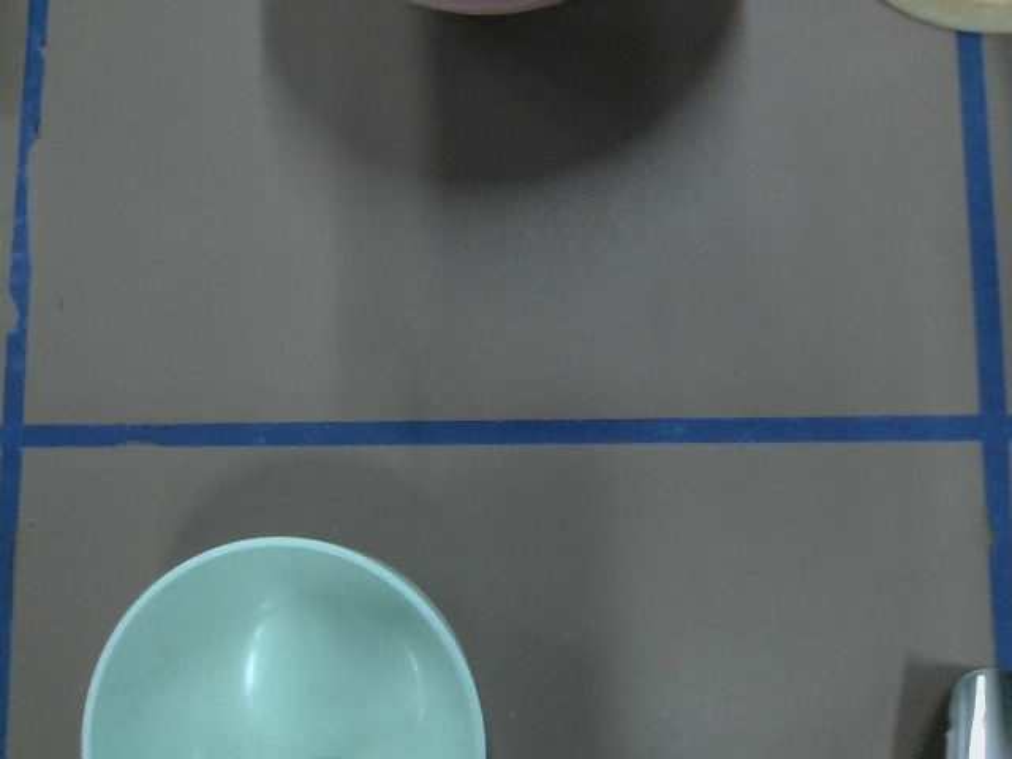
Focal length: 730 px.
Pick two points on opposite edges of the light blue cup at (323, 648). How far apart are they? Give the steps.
Physical size ≈ 12.2 cm
Edges: (105, 648), (459, 648)
Apparent size = 459 − 105 = 354 px
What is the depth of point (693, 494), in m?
0.286
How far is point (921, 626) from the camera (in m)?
0.275
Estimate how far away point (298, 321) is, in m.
0.306
